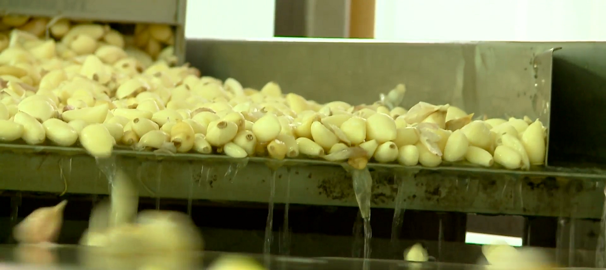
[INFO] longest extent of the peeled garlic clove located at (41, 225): 1.2 inches
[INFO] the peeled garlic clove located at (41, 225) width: 0.7 inches
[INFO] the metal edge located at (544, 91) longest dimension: 3.0 inches
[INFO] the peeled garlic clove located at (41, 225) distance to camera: 18.5 inches
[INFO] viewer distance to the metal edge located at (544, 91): 24.8 inches
